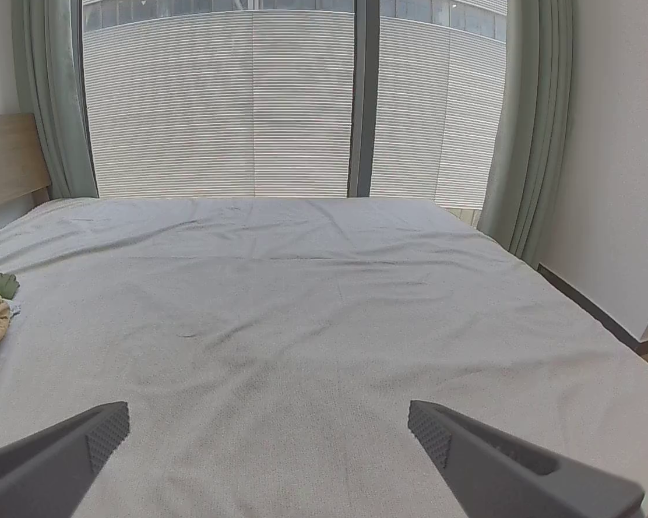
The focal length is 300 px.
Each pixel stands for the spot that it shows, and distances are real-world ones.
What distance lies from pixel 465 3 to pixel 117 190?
6.526ft

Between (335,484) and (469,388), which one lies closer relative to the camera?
(335,484)

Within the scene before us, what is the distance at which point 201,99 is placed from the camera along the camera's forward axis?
4.070 ft

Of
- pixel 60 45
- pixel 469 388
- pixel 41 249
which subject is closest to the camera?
pixel 469 388

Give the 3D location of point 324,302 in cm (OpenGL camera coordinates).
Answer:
(0.3, -8.6, -60.1)

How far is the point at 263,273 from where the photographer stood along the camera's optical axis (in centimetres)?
68.6

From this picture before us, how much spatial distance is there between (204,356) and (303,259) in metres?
0.393

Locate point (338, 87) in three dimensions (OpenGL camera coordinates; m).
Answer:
(0.092, 0.808, -1.326)

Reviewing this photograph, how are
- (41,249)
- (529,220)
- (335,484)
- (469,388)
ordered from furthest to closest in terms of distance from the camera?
(529,220), (41,249), (469,388), (335,484)

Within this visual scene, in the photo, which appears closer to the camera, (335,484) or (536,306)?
(335,484)

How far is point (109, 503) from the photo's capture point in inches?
8.25

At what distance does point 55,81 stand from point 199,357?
1.462m

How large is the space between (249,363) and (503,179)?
147.8 cm

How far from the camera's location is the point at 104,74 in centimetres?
109.0

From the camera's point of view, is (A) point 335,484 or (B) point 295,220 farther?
(B) point 295,220

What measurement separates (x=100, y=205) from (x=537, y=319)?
158.1 centimetres

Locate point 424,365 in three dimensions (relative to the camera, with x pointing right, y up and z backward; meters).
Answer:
(0.159, -0.162, -0.455)

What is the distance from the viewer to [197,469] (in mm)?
273

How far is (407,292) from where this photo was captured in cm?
66.4

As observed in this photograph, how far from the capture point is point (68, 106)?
0.980 meters

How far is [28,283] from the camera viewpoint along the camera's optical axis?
20.58 inches

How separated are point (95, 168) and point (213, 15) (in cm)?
97.0

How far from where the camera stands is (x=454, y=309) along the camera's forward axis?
616 millimetres
